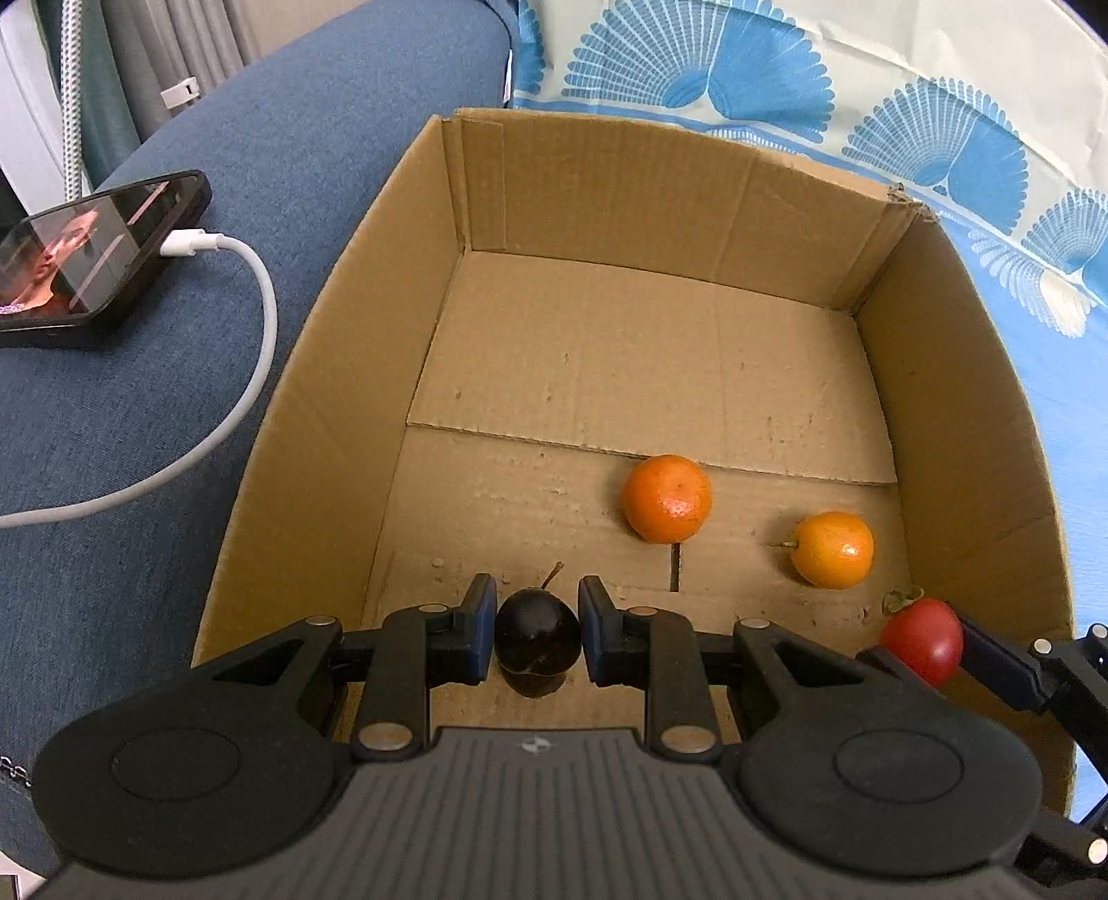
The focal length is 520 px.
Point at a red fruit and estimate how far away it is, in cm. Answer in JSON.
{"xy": [921, 635], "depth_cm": 11.9}
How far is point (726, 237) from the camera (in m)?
0.262
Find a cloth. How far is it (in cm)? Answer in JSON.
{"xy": [302, 138], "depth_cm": 18.7}
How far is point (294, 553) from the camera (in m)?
0.148
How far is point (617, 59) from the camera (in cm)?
37.3
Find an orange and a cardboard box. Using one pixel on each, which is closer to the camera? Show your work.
Orange: pixel (667, 491), depth ≈ 20.6 cm
Cardboard box: pixel (555, 301), depth ≈ 28.2 cm
Depths: 20.6 < 28.2
Closer: orange
